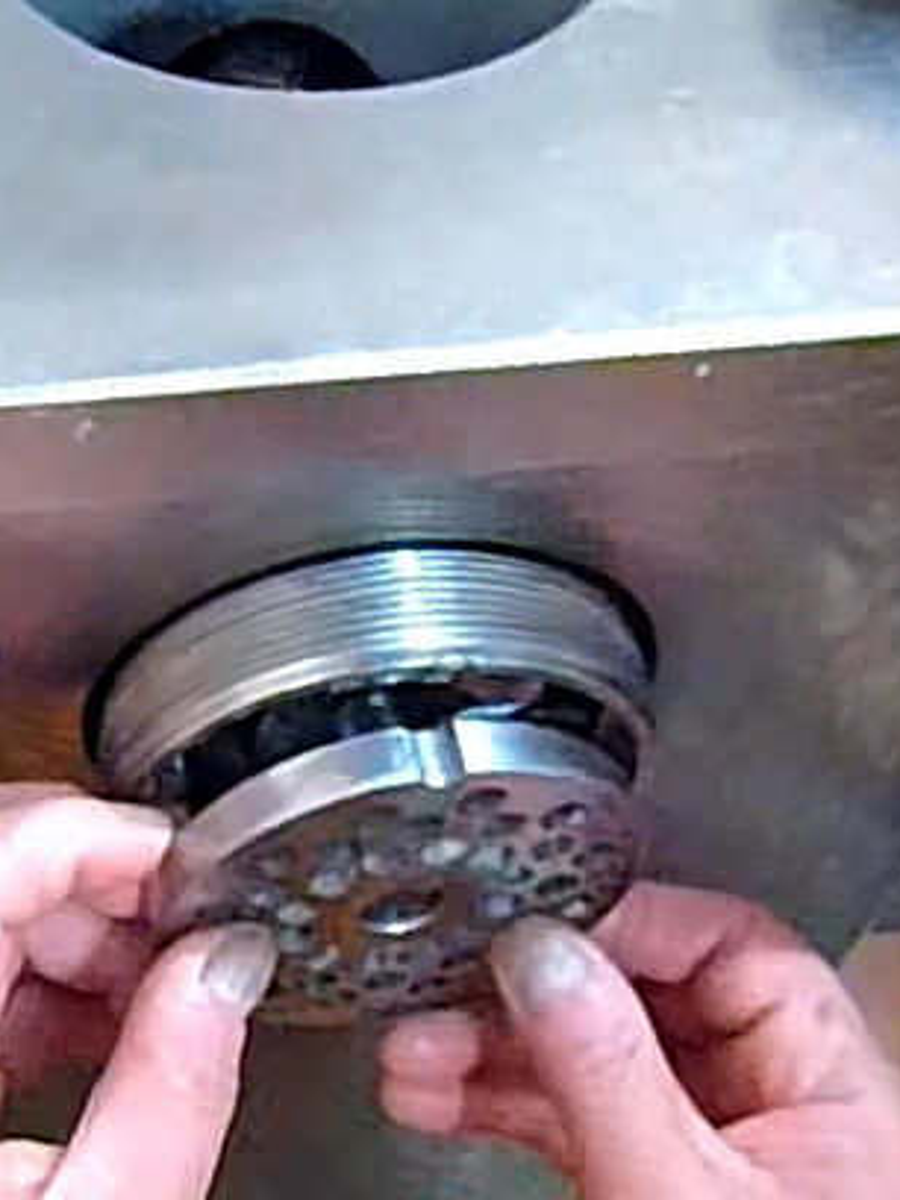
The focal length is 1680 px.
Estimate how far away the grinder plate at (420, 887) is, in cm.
27.1
